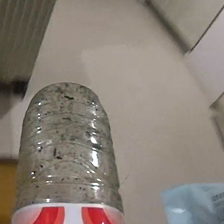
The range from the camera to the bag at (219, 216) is 17 cm.
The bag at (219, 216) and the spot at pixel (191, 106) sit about 143 cm from each other.
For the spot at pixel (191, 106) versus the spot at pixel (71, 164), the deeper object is the spot at pixel (191, 106).
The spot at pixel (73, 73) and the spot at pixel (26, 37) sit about 42 cm from each other.
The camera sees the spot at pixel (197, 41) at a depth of 184 cm.
